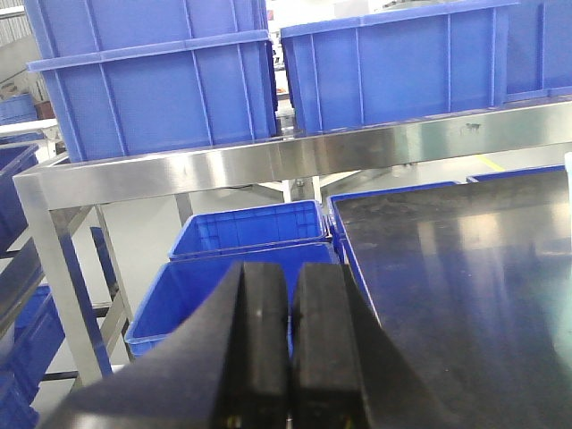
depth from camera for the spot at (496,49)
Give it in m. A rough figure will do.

0.66 meters.

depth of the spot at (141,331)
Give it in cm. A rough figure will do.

86 centimeters.

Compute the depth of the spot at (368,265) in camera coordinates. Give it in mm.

467 millimeters.

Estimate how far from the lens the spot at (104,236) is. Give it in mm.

1413 millimeters.

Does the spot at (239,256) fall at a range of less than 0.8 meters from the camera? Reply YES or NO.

NO.

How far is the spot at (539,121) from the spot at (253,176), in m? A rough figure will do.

0.41 meters.

